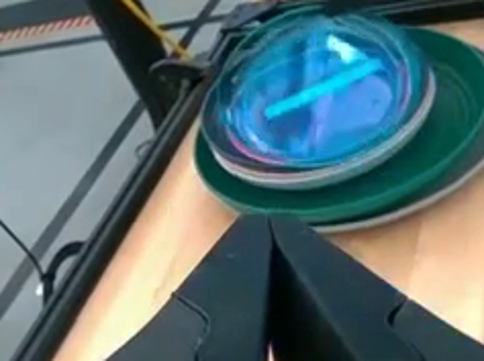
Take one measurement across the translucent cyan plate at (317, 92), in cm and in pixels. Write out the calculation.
Real span: about 19.4 cm
Opposite edges: (207, 101), (425, 85)
Span in pixels = sqrt((425 - 207)^2 + (101 - 85)^2) = 219 px
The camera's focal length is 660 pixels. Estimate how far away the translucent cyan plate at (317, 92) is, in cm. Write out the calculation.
Distance from the camera = focal length * real span / span in pixels = 660 * 19.4 / 219 = 58.5 cm
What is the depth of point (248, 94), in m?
0.610
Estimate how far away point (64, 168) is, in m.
2.626
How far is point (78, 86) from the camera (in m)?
3.197
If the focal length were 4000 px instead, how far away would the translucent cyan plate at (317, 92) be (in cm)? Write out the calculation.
Distance from the camera = focal length * real span / span in pixels = 4000 * 19.4 / 219 = 354.3 cm
